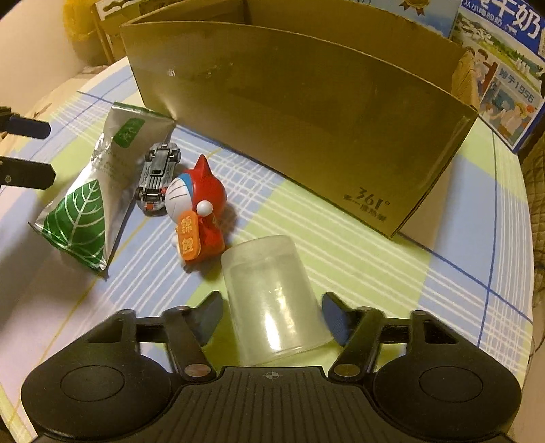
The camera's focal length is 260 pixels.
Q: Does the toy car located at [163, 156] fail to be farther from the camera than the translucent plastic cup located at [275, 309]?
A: No.
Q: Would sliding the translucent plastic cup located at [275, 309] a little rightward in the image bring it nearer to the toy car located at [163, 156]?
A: No.
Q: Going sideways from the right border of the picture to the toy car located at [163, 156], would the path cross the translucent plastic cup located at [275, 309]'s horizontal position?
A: Yes.
